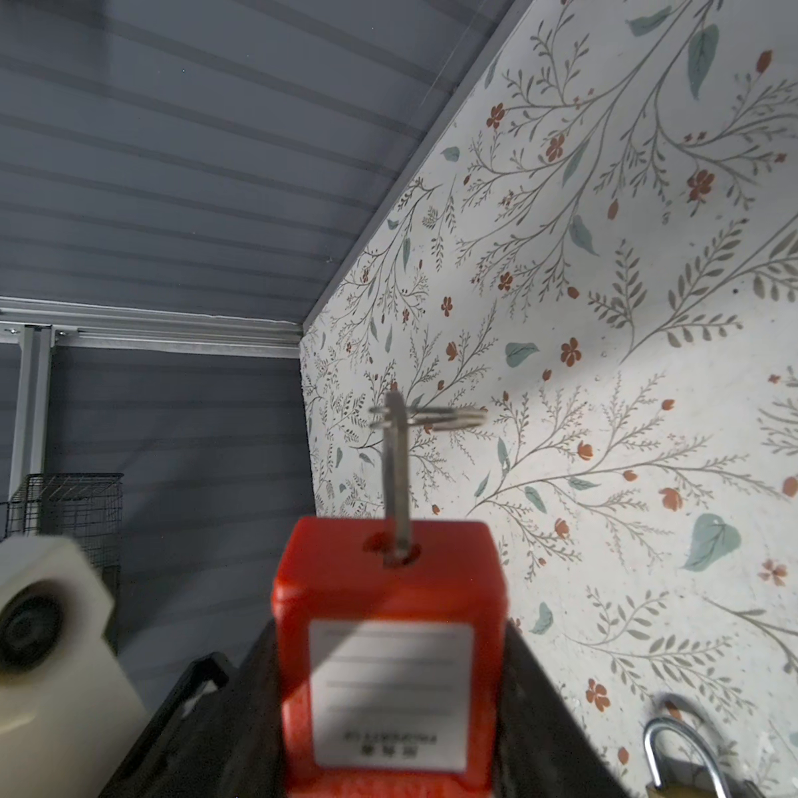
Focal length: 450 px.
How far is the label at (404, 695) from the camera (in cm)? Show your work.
Actual span ≈ 2.7 cm
Edge pixels: (310, 692), (470, 698)
Span in the image = √((470 - 310)² + (698 - 692)²) = 160 px
Depth = focal length · actual span / span in the image = 450 · 2.7 / 160 = 7.6 cm
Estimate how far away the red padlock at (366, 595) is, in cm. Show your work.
Actual span ≈ 3.8 cm
Edge pixels: (272, 595), (506, 595)
Span in the image = 506 - 272 = 234 px
Depth = focal length · actual span / span in the image = 450 · 3.8 / 234 = 7.3 cm
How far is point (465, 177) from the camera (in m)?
0.390
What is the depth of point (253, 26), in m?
0.354
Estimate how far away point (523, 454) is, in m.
0.331
